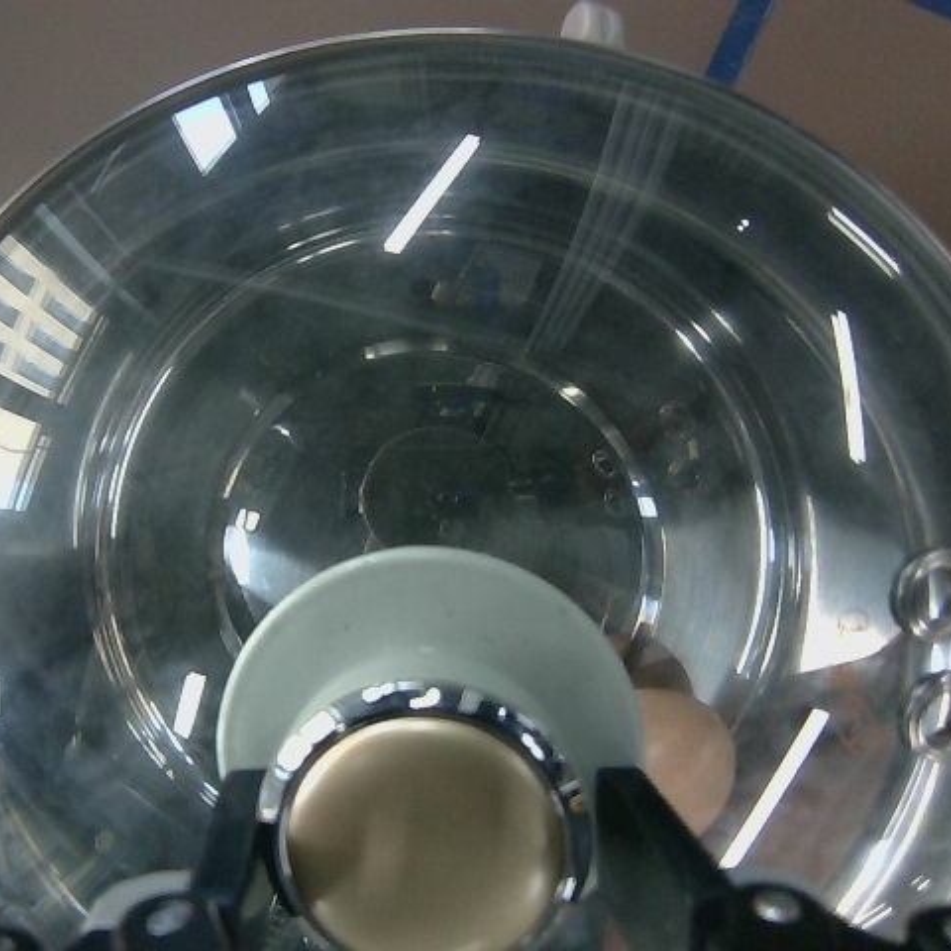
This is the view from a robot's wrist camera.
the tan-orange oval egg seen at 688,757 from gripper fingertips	0.114 meters.
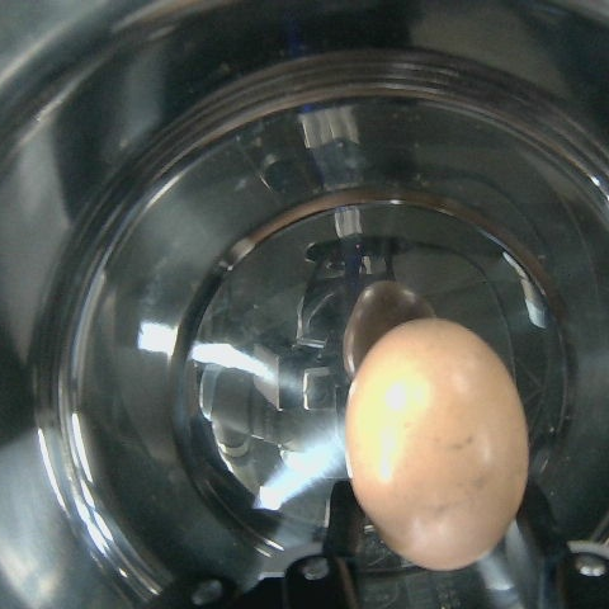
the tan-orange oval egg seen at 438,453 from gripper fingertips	0.043 meters.
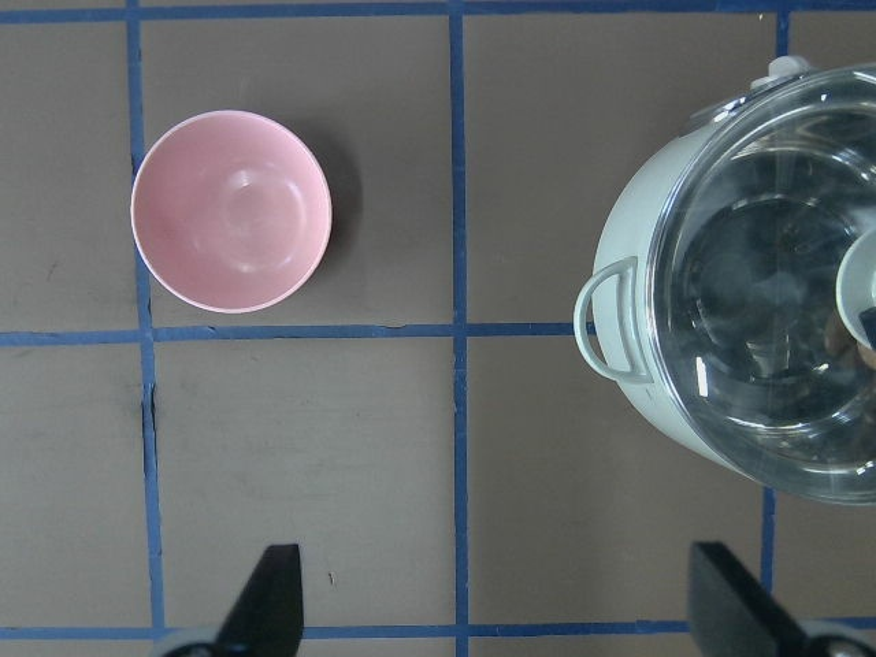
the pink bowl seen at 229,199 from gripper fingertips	0.384 meters.
